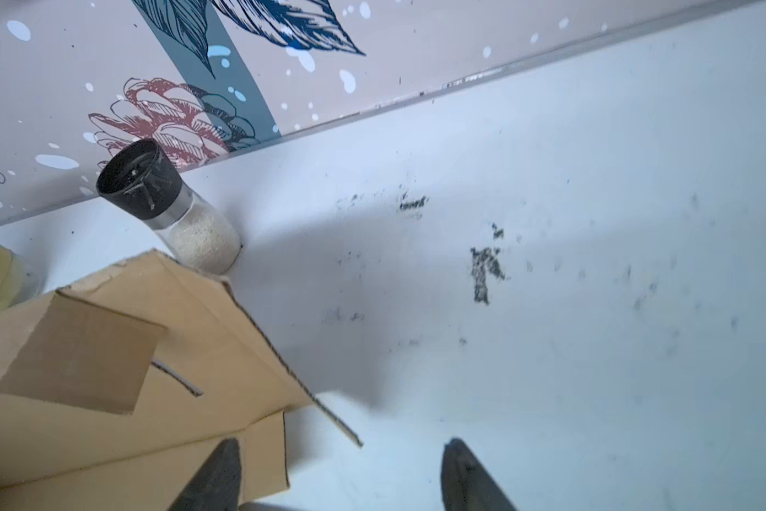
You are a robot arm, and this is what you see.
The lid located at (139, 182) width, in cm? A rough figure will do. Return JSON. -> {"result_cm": 5}
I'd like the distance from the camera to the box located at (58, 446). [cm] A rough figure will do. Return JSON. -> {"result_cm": 27}
